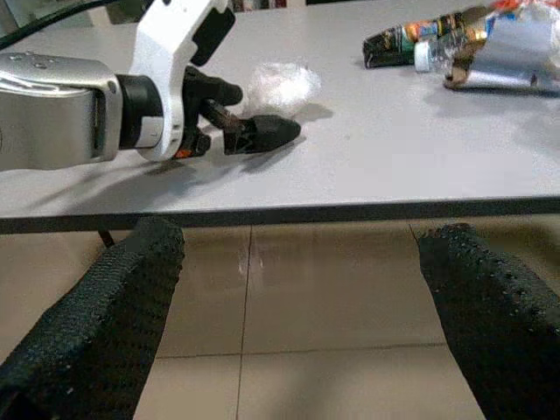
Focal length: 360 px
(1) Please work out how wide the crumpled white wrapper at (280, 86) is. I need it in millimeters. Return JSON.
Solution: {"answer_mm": 62}
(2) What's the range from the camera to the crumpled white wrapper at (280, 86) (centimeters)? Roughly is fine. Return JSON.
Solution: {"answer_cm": 29}
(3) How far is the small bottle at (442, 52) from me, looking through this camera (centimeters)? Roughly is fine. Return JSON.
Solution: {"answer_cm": 38}
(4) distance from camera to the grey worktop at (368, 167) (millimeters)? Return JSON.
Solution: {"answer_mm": 261}
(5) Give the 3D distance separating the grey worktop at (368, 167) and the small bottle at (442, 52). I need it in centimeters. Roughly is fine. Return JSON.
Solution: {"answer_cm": 21}
